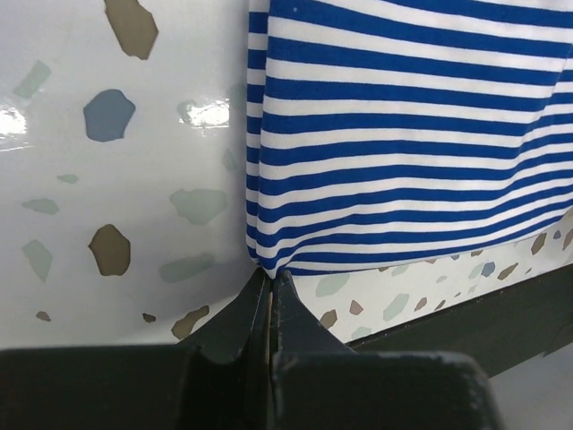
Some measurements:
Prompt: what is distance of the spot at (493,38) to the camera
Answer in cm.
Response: 12.5

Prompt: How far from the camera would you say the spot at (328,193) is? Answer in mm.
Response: 129

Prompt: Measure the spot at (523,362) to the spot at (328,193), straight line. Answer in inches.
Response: 13.5

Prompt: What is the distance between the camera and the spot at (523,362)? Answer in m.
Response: 0.344

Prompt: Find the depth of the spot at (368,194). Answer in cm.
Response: 13.7

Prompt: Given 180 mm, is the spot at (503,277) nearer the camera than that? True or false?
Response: False

